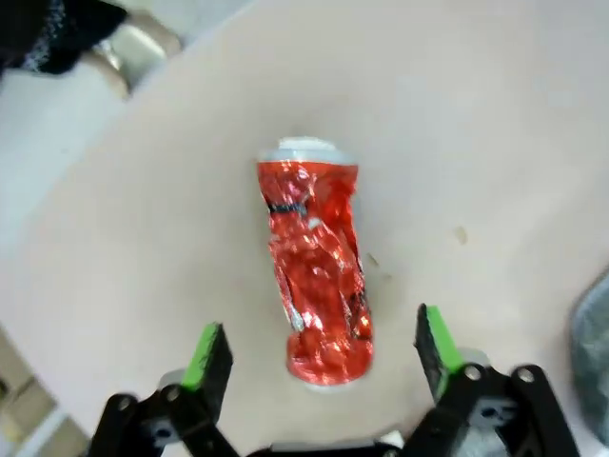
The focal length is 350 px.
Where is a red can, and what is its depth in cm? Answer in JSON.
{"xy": [314, 268], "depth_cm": 17.1}
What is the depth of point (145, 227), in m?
0.209
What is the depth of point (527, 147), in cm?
19.2
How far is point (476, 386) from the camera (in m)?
0.089
